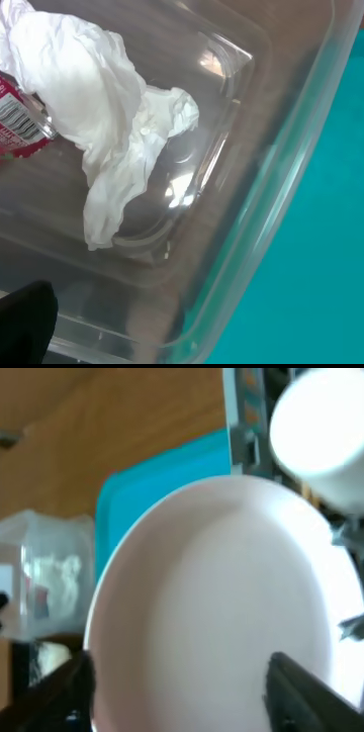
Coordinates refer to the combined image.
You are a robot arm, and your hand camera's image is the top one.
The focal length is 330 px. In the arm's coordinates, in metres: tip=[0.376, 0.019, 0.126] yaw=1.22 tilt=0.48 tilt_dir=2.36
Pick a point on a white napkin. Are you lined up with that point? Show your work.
White napkin: pixel (92, 111)
Going straight down, the gripper lands at: (171, 226)
Offset right in the image ≈ -0.043 m
Offset up in the image ≈ 0.066 m
Image right, in the arm's axes = (cos(yaw), sin(yaw)) = (cos(1.22), sin(1.22)) = (0.344, 0.939)
Image up, in the arm's axes = (-sin(yaw), cos(yaw)) = (-0.939, 0.344)
Move = offset right * image right + offset up * image up = -0.043 * (0.344, 0.939) + 0.066 * (-0.939, 0.344) = (-0.077, -0.018) m
Goal = tip + move = (0.376, 0.019) + (-0.077, -0.018) = (0.299, 0.001) m
Length of the move = sqrt((-0.077)^2 + (-0.018)^2) = 0.079 m
Lined up (within 0.02 m)? 0.079 >= 0.02, so no
